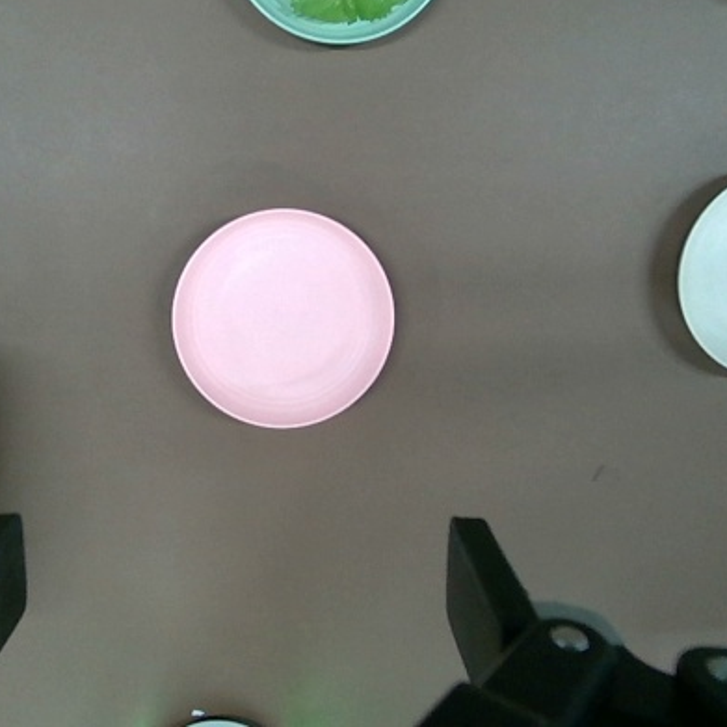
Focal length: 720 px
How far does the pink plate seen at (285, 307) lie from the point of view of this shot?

0.661 m.

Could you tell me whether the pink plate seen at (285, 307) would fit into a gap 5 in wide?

No.

